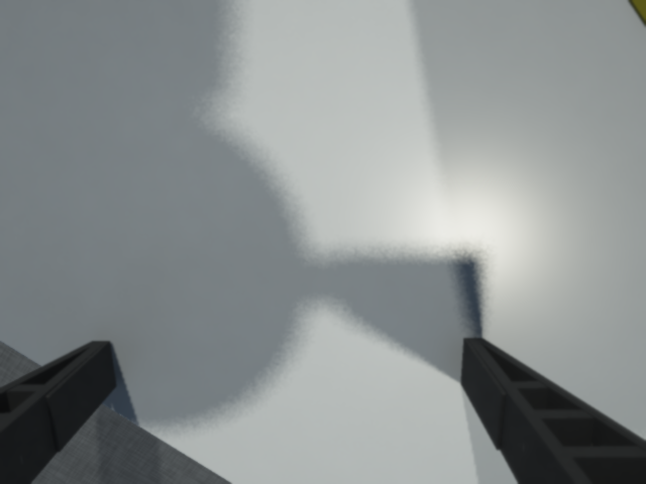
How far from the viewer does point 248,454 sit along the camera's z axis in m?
0.103

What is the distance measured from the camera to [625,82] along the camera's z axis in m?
0.082

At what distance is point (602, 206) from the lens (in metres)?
0.088

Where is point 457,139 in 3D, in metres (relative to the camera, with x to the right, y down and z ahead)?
(0.027, -0.020, 0.085)

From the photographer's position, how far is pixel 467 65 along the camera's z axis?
0.268 feet

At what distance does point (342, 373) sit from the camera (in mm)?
98

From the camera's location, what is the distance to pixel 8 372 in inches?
31.52

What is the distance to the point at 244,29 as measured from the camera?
0.081m

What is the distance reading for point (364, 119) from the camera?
8.4cm

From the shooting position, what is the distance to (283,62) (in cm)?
8.2

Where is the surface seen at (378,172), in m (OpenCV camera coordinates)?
(0.011, -0.014, 0.087)
